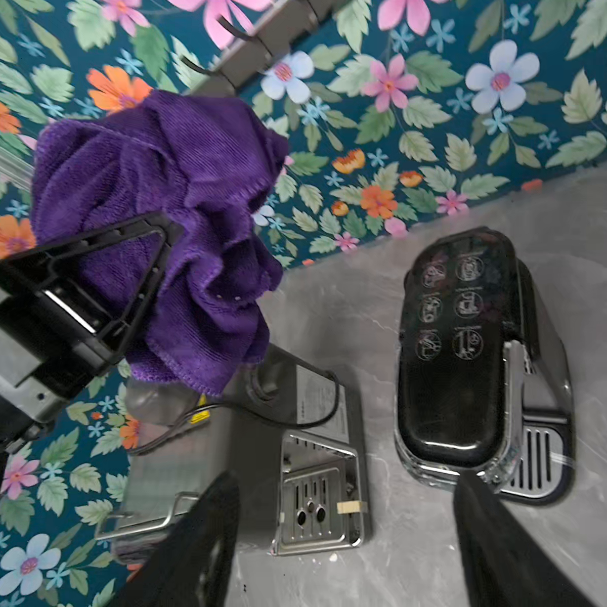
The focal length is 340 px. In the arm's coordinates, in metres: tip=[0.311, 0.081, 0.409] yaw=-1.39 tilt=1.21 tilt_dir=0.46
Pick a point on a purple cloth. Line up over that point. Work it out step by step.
Purple cloth: pixel (184, 157)
Going straight down, the gripper lands at: (565, 556)
Gap right in the picture: about -0.059 m
Gap up in the picture: about 0.140 m
Picture right, in the arm's axes = (cos(yaw), sin(yaw)) = (cos(-1.39), sin(-1.39)) = (0.180, -0.984)
Picture up, in the arm's axes = (-sin(yaw), cos(yaw)) = (0.984, 0.180)
Move = gap right * picture right + gap up * picture up = -0.059 * (0.180, -0.984) + 0.140 * (0.984, 0.180) = (0.127, 0.083) m
Goal = tip + move = (0.311, 0.081) + (0.127, 0.083) = (0.438, 0.164) m
Length of the move = sqrt(0.127^2 + 0.083^2) = 0.152 m
Already lined up (within 0.02 m)? 0.152 >= 0.02, so no
